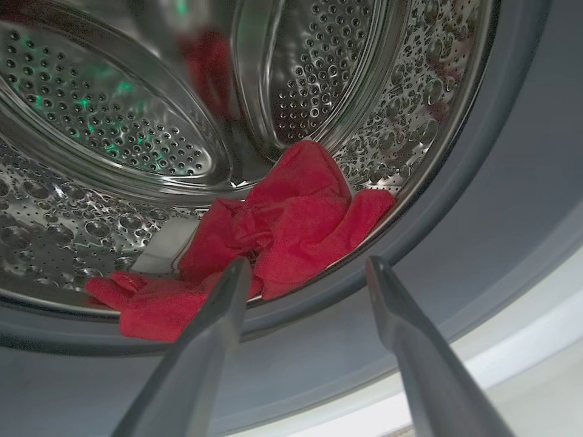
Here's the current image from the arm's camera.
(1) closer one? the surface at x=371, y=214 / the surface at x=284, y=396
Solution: surface at x=284, y=396
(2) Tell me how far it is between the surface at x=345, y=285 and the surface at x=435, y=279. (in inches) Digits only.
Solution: 2.2
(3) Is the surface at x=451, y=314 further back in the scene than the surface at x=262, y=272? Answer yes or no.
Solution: No.
